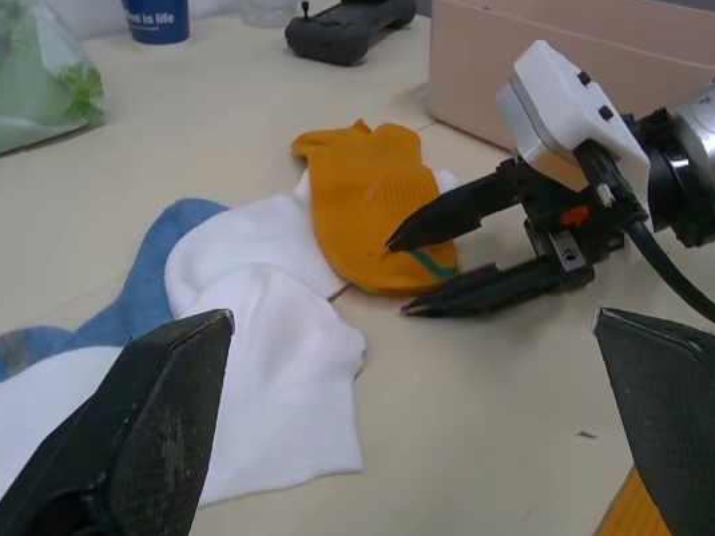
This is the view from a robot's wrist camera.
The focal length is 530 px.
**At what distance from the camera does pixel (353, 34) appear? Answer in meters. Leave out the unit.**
0.539

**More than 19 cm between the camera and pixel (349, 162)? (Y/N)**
Y

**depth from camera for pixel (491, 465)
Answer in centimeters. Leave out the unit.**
20.5

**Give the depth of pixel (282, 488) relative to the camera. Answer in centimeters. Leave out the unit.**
19.2

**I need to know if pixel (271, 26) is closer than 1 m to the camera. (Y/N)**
Y

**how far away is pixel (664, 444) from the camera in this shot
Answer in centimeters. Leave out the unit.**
7.8

